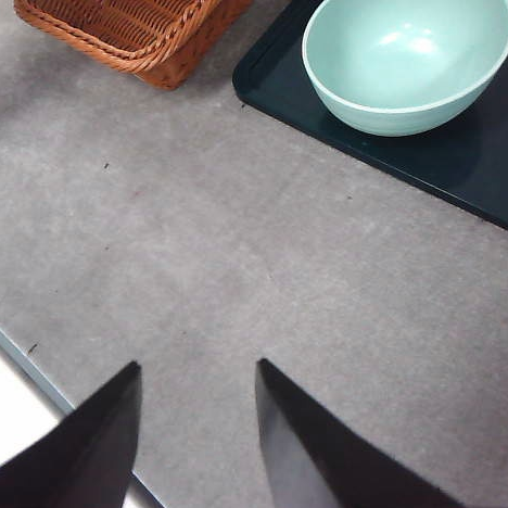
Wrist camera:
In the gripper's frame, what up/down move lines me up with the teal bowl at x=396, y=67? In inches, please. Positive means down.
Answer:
-2.8
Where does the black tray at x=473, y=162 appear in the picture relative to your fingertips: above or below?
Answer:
above
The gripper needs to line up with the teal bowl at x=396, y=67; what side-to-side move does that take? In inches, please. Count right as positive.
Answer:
5.6
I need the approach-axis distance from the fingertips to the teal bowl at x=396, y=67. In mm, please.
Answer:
272
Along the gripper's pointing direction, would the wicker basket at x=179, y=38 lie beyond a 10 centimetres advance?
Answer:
yes
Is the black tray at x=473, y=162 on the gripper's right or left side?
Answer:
right
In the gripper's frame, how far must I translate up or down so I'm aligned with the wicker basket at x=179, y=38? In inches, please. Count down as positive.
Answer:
-3.6
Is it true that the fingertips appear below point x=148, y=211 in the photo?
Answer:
yes
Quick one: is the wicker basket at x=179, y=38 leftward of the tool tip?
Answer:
yes
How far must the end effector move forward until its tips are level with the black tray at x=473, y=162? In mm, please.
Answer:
208
